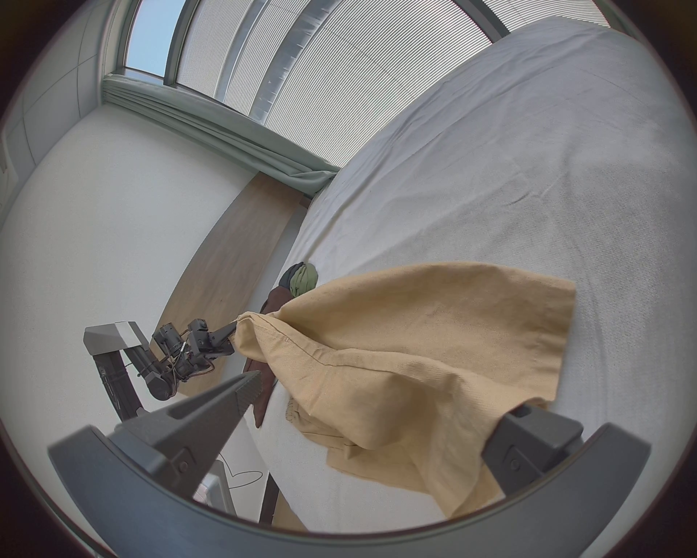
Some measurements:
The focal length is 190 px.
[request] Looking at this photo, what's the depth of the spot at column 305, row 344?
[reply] 22.0 cm
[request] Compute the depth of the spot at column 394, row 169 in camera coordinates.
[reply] 44.0 cm
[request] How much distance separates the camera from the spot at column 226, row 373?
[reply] 78.1 cm
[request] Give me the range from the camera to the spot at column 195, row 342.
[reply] 29.6 cm
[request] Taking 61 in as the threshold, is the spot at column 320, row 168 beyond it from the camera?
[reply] No
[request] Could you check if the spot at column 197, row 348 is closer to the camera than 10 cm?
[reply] No
